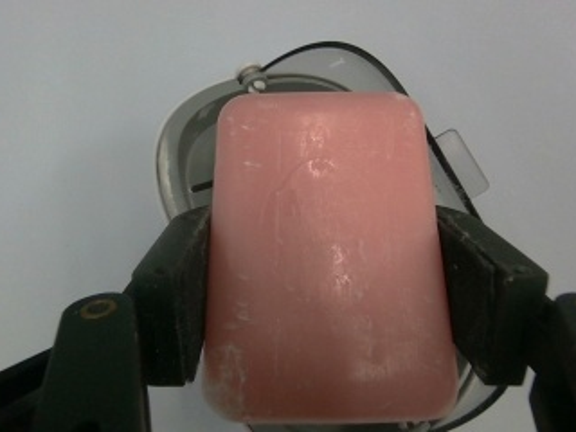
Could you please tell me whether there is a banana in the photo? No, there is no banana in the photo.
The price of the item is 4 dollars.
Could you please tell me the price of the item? 4 dollars
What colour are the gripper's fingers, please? The gripper's fingers are black.
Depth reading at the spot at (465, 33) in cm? 19.7 cm.
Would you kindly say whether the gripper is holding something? Yes, it is.
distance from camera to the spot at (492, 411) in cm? 14.9 cm.
